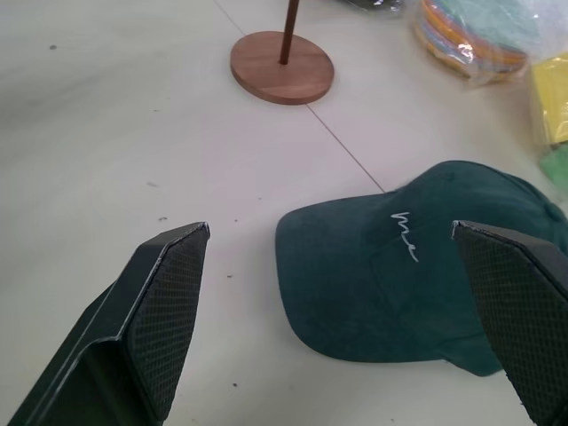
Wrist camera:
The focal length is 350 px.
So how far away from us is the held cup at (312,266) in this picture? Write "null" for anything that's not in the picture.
null

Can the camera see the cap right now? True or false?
True

